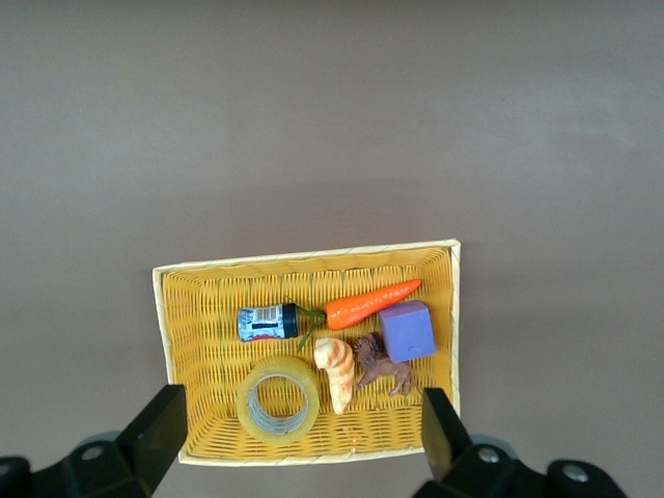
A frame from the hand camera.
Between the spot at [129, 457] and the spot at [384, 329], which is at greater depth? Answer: spot at [384, 329]
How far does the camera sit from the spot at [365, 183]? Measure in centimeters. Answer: 55.3
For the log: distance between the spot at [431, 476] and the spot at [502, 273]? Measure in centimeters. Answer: 33.0
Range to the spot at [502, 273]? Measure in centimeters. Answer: 57.5
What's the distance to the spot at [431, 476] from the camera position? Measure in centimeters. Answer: 61.1
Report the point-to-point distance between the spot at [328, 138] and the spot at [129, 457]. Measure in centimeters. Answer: 48.2
